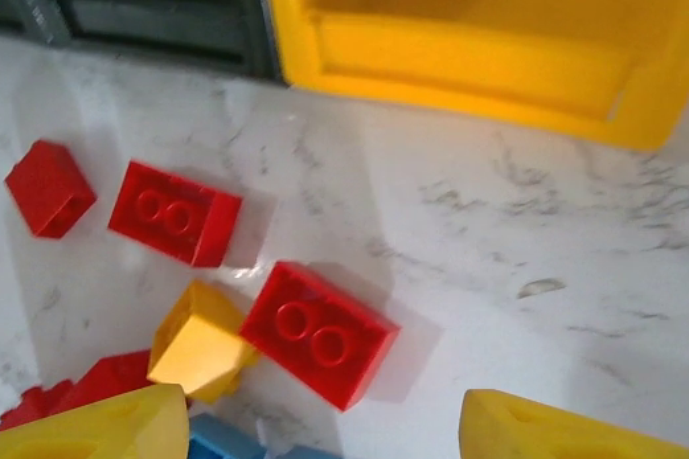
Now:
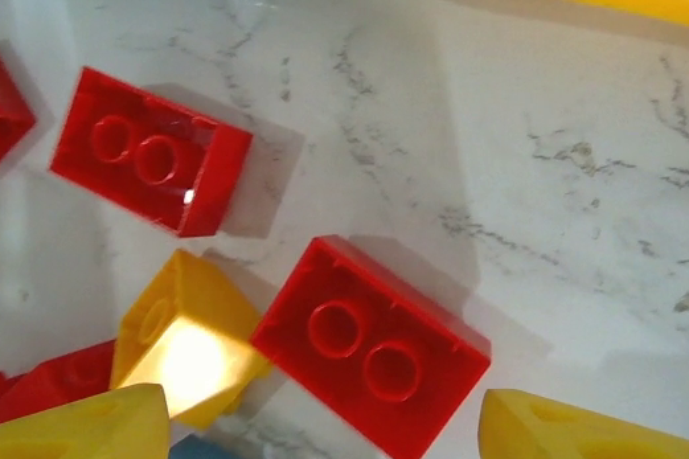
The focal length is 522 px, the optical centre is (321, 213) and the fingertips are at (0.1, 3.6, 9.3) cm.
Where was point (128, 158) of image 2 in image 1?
[160, 217]
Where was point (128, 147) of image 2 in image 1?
[159, 210]
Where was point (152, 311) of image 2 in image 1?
[176, 321]
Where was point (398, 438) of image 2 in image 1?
[335, 390]
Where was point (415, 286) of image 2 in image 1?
[350, 292]
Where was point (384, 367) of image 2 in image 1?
[324, 343]
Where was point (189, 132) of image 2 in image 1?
[201, 198]
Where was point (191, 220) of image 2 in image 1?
[200, 256]
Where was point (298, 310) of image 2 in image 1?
[269, 310]
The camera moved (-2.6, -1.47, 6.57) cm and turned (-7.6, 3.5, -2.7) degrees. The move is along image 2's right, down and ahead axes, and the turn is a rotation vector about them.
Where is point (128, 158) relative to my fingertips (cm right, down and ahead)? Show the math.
Same point in image 1: (160, 217)
Lens distortion: small
Without the rotation = (160, 217) rotated by (7.6, -3.5, 2.7) degrees = (124, 138)
Shift in y = 138 - 158 = -20 px
Pixels from centre = 138 - 213 = -75 px
Depth = (focal length × move down - pixels from centre × move ahead) / shift = (522 × (-1.47) - (-75) × 6.57) / (-20) = (-767.34 - (-492.75)) / (-20) = -274.59 / (-20) = 13.7 cm
Right of the camera = (x - centre x) × depth / focal length = (128 - 321) × 13.7 / 522 = -5.1 cm
Down from the camera = (y - centre y) × depth / focal length = (158 - 213) × 13.7 / 522 = -1.4 cm
From the fingertips = (right, down, depth) - fingertips = (-5.1, -1.4, 13.7) - (0.1, 3.6, 9.3) = (-5.2, -5.0, 4.4) cm
Would the fingertips close on that exact spot? no
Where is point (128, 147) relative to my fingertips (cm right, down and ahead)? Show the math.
Same point in image 1: (159, 210)
Lens distortion: small
Without the rotation = (159, 210) rotated by (7.6, -3.5, 2.7) degrees = (123, 131)
Shift in y = 131 - 147 = -16 px
Pixels from centre = 131 - 213 = -82 px
Depth = (focal length × move down - pixels from centre × move ahead) / shift = (522 × (-1.47) - (-82) × 6.57) / (-16) = (-767.34 - (-538.74)) / (-16) = -228.6 / (-16) = 14.3 cm
Right of the camera = (x - centre x) × depth / focal length = (128 - 321) × 14.3 / 522 = -5.3 cm
Down from the camera = (y - centre y) × depth / focal length = (147 - 213) × 14.3 / 522 = -1.8 cm
From the fingertips = (right, down, depth) - fingertips = (-5.3, -1.8, 14.3) - (0.1, 3.6, 9.3) = (-5.4, -5.4, 5.0) cm
Would the fingertips close on that exact spot? no
